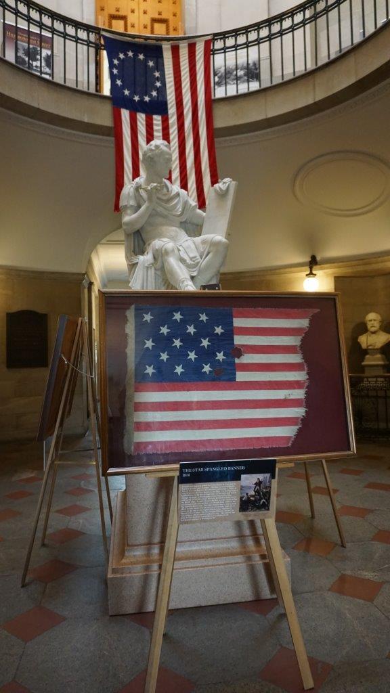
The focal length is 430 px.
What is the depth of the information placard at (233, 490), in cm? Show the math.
Edge pixels: (178, 483), (275, 479)
Real size ≈ 32.0 cm
Size in pixels = √((275 - 178)² + (483 - 479)²) = 97 px
Distance from the camera = focal length × real size / size in pixels = 430 × 32.0 / 97 = 141.9 cm
